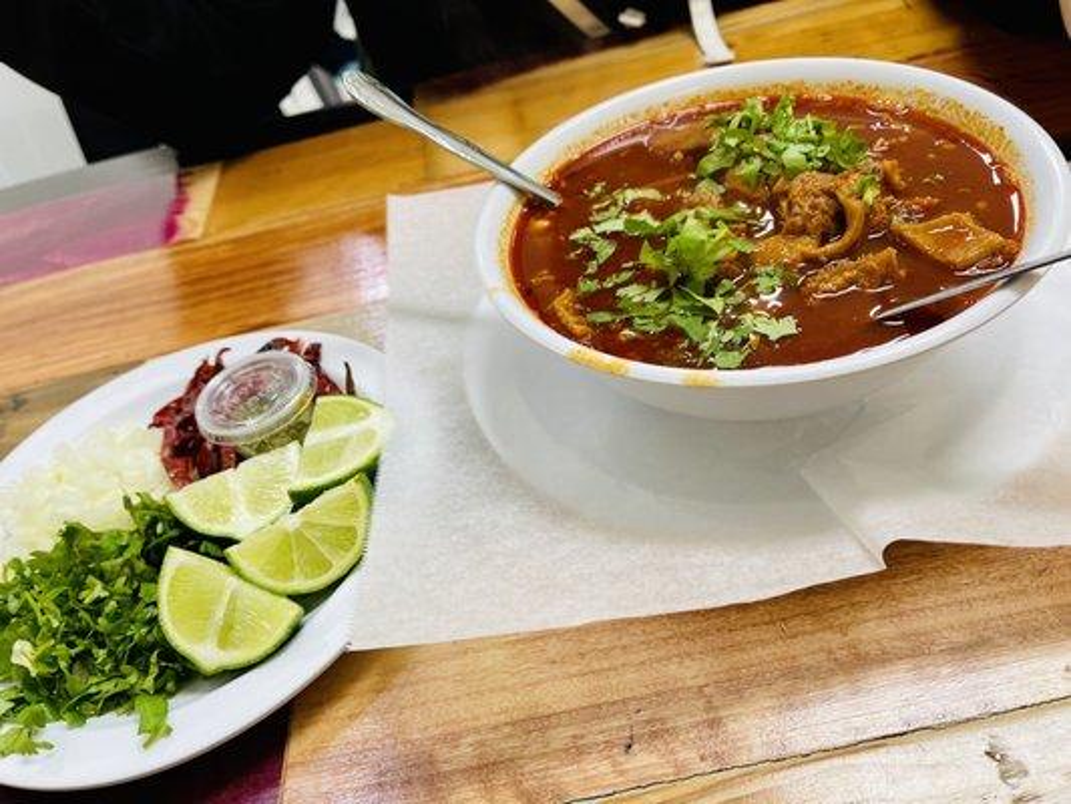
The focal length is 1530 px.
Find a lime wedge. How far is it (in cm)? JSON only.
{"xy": [308, 543], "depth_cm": 52.9}
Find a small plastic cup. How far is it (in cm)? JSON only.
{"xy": [258, 403], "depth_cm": 60.0}
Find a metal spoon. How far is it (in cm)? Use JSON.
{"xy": [439, 135], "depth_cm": 58.1}
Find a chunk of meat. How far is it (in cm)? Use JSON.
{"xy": [955, 240], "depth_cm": 48.9}
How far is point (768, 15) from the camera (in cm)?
77.2
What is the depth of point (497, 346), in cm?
57.1
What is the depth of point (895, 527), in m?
0.465
